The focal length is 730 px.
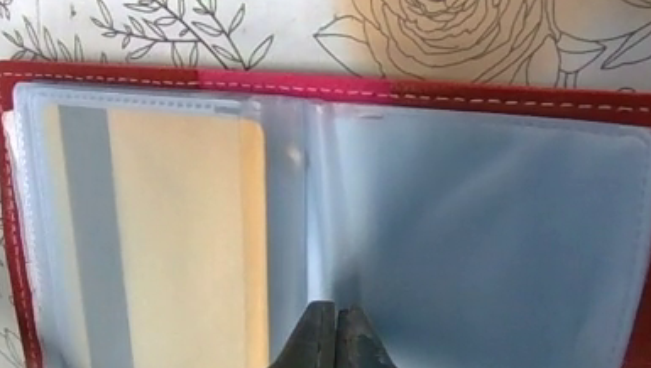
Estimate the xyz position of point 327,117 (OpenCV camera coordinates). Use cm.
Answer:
(0.0, -1.2, 14.1)

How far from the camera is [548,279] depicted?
129 millimetres

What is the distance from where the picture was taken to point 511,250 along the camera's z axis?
13.1cm

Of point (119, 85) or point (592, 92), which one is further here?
point (119, 85)

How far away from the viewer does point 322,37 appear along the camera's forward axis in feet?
0.474

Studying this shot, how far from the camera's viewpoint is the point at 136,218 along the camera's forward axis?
0.517ft

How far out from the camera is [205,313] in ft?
0.514

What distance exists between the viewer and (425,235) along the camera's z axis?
0.137 m

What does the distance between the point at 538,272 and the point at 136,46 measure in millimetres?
99

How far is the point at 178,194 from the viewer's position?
15.3 cm

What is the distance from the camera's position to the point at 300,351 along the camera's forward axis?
4.41 inches

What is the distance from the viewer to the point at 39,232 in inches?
6.67

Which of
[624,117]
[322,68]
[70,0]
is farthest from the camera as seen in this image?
[70,0]

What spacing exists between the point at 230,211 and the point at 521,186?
58 mm

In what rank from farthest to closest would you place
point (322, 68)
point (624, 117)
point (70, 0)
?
1. point (70, 0)
2. point (322, 68)
3. point (624, 117)

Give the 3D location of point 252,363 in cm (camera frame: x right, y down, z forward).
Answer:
(-1.6, 3.9, 15.5)

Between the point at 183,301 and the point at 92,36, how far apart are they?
0.064 metres

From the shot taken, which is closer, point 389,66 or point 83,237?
point 389,66

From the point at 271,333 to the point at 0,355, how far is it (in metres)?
0.099

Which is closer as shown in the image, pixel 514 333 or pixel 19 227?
pixel 514 333

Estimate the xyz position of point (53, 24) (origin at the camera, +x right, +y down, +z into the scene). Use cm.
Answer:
(-6.3, -3.7, 17.3)

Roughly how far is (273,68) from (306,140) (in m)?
0.018

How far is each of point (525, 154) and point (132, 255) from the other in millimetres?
86
